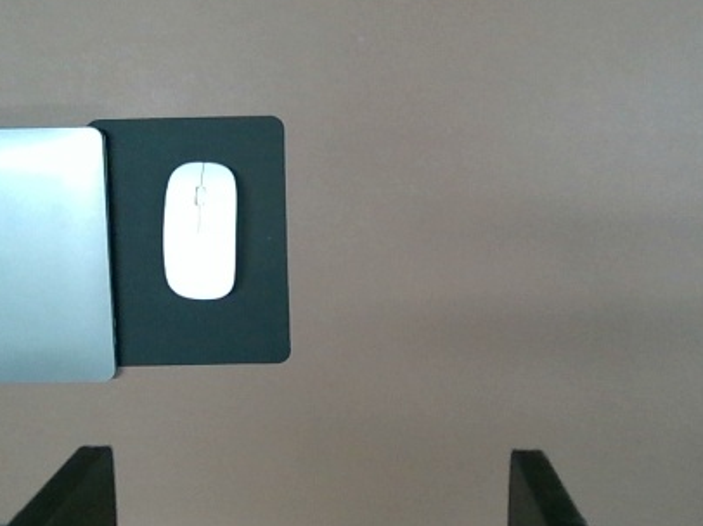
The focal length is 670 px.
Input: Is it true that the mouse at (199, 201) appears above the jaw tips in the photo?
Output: Yes.
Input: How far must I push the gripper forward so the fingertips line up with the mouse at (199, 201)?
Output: 15 in.
